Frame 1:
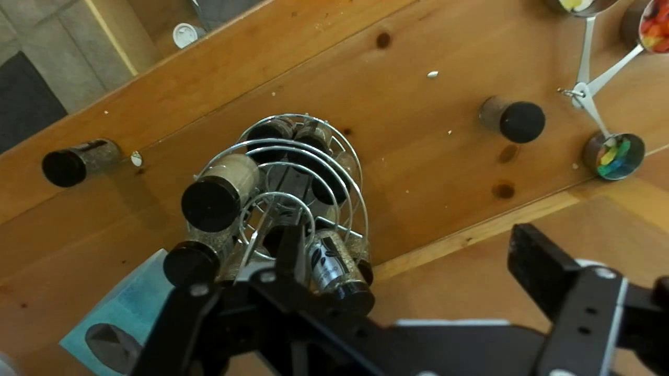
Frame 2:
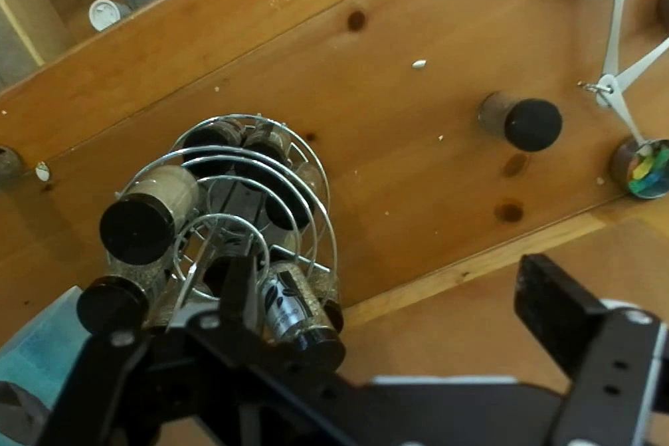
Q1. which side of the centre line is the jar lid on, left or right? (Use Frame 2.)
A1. left

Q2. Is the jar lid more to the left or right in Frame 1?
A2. left

